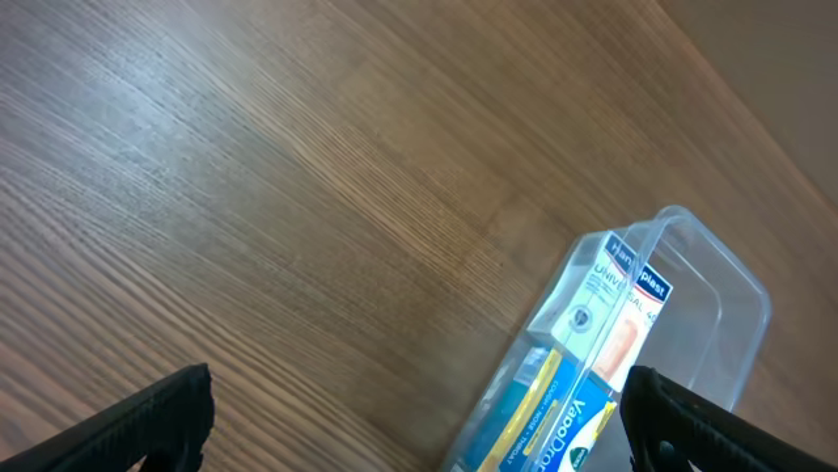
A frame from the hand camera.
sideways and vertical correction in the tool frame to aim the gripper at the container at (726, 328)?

24.9 centimetres right / 14.6 centimetres down

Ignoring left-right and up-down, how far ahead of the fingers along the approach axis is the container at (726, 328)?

20.5 centimetres

